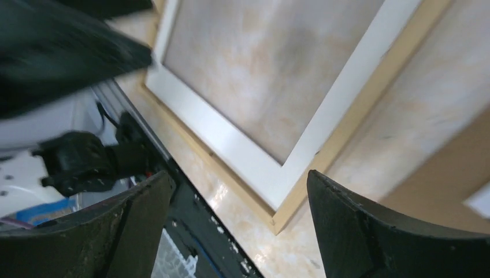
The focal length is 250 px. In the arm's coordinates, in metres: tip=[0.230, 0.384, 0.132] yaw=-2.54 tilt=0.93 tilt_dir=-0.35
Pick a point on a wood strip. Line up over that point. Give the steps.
Wood strip: pixel (388, 70)
Where the gripper would land: (320, 144)
Gap right in the picture ≈ 0.058 m
Gap up in the picture ≈ 0.070 m
Picture right, in the arm's axes = (cos(yaw), sin(yaw)) = (cos(-2.54), sin(-2.54)) = (-0.824, -0.566)
Picture up, in the arm's axes = (-sin(yaw), cos(yaw)) = (0.566, -0.824)
Move = gap right · picture right + gap up · picture up = 0.058 · (-0.824, -0.566) + 0.070 · (0.566, -0.824) = (-0.008, -0.091) m
Target = tip + move = (0.230, 0.384) + (-0.008, -0.091) = (0.222, 0.293) m
Length of the move = √((-0.008)² + (-0.091)²) = 0.091 m
Lined up to begin with (within 0.02 m)? 0.091 ≥ 0.02, so no
